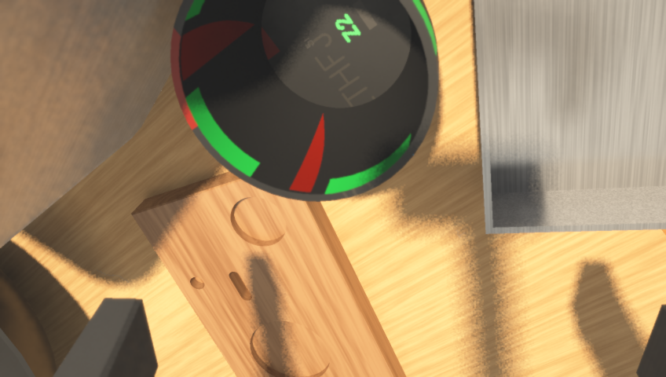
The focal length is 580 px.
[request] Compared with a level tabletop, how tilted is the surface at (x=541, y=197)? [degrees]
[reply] 90
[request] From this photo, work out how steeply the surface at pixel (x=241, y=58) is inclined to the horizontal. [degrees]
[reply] 74
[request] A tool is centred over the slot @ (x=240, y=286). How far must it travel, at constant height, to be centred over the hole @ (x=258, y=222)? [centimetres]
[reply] 3.2
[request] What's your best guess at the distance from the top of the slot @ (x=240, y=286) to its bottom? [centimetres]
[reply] 0.6
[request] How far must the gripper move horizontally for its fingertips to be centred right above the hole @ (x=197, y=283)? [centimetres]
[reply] 9.9
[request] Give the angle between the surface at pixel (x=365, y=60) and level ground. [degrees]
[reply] 0
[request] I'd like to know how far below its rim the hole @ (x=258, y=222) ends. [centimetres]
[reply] 0.4
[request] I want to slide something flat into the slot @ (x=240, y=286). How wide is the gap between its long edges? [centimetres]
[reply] 0.5
